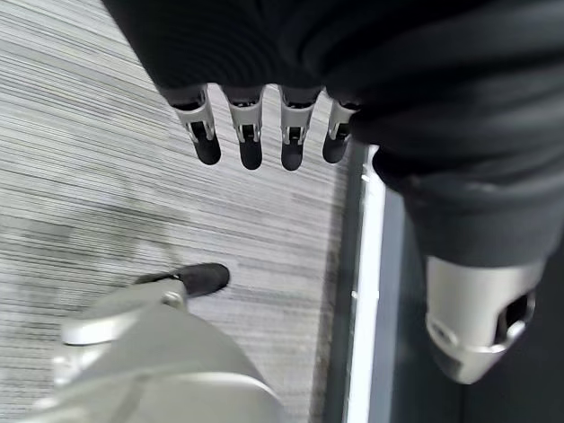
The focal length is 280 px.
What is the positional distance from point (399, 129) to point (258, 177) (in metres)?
0.642

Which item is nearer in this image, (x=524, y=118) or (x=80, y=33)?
(x=524, y=118)

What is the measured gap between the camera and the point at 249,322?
63.0cm

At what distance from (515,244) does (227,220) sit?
2.035 ft

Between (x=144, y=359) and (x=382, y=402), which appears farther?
(x=382, y=402)

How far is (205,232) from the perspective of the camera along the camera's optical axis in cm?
62.3

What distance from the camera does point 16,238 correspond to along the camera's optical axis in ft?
1.661

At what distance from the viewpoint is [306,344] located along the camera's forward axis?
0.676 metres

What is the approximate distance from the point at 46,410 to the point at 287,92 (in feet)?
0.442

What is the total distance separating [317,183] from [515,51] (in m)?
0.720

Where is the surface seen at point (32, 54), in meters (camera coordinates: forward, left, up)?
(0.557, 0.469, 0.295)

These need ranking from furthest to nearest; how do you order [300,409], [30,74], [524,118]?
1. [300,409]
2. [30,74]
3. [524,118]

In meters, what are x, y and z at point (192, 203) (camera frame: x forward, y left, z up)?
(0.623, 0.196, 0.016)

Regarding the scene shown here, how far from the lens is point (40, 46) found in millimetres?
565

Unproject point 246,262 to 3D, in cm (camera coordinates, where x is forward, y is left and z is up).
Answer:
(64.7, 8.3, -12.0)

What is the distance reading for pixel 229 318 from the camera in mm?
615

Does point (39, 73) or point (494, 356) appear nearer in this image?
point (494, 356)

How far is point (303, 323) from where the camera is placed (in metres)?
0.680

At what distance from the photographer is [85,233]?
546 mm

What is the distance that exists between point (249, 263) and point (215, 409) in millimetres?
570

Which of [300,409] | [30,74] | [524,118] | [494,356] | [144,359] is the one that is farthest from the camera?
[300,409]

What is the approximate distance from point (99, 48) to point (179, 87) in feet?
2.231

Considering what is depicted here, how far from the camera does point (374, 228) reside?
606mm
